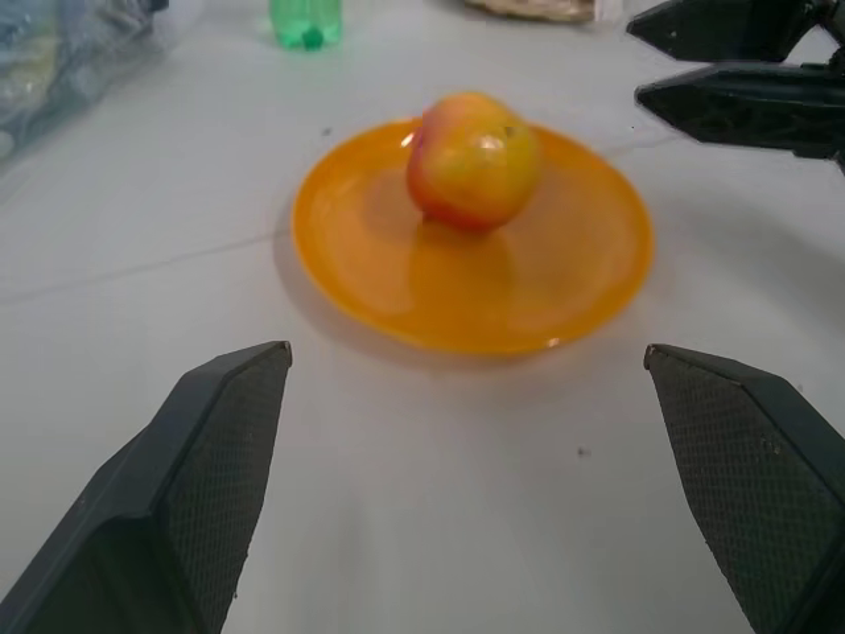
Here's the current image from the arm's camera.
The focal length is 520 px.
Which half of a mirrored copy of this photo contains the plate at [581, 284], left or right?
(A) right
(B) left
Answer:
B
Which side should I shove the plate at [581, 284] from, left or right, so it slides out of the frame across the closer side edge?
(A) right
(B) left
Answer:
B
